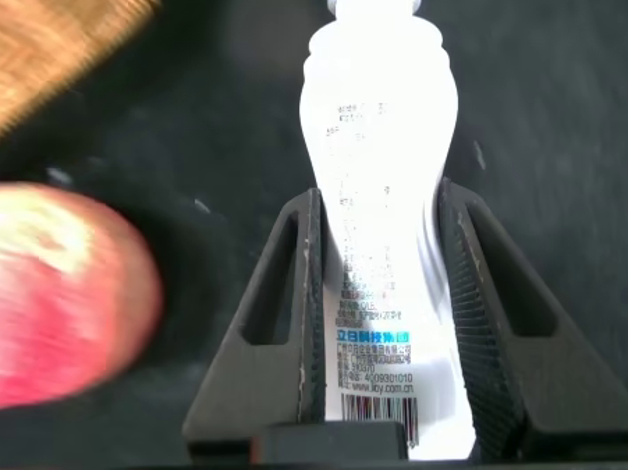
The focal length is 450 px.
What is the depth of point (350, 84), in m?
0.108
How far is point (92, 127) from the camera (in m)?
0.179
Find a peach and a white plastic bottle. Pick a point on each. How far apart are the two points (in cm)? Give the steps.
Peach: at (25, 296), depth ≈ 11.4 cm
White plastic bottle: at (376, 178), depth ≈ 10.8 cm
Gap in the image plane ≈ 9.4 cm
Depth gap = 11.4 - 10.8 = 0.6 cm
Distance = √(gap in the image plane² + depth gap²) = √(9.4² + 0.6²) = 9.4 cm
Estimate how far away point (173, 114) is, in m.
0.184
